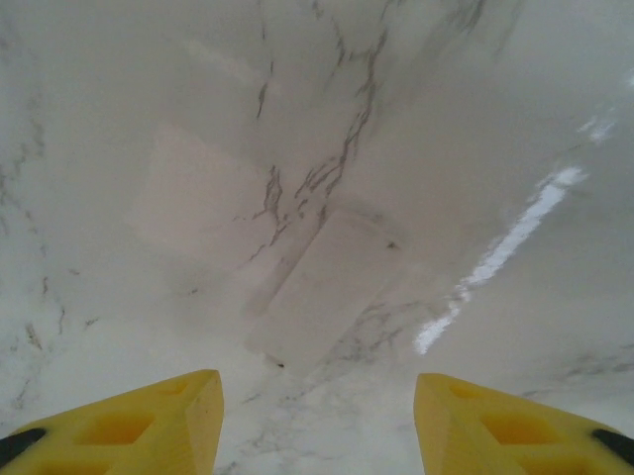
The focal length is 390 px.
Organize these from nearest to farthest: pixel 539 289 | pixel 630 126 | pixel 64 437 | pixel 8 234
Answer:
pixel 64 437, pixel 630 126, pixel 539 289, pixel 8 234

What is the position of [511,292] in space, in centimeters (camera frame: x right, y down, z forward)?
(5.7, 1.5, 11.3)

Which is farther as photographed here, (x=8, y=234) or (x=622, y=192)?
(x=8, y=234)

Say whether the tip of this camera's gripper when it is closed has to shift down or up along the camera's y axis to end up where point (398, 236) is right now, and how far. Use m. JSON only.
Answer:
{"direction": "up", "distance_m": 0.037}

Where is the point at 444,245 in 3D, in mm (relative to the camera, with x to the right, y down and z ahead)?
(36, 1, 110)

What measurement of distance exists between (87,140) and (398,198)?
0.09m

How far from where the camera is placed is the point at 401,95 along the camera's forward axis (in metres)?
0.09

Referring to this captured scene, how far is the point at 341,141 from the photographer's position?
100mm

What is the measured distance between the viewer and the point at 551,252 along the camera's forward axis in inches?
4.13

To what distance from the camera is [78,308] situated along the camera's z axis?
0.15 m

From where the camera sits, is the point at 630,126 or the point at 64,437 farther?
the point at 630,126

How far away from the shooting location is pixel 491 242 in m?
0.11

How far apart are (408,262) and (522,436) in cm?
5.4

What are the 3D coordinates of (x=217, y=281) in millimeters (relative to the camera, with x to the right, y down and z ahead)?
(-33, 14, 131)

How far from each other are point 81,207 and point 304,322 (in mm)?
82

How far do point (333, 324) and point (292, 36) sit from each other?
0.284 ft

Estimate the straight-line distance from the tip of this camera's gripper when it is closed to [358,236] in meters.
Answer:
0.04

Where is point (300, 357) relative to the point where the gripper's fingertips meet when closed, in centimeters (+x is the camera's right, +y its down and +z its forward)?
(-0.6, 0.6, 4.8)

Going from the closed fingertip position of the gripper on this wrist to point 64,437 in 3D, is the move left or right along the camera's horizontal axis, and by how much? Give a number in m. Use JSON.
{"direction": "left", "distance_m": 0.040}

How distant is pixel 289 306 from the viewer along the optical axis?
130 millimetres

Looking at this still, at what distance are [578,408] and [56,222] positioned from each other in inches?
7.35

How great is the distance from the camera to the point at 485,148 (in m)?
0.10

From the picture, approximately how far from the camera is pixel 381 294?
121 millimetres

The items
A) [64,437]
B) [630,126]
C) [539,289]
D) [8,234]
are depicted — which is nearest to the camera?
[64,437]

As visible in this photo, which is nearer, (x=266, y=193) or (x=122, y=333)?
(x=266, y=193)

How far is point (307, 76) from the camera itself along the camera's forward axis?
3.71 inches

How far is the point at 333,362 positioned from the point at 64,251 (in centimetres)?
10.3
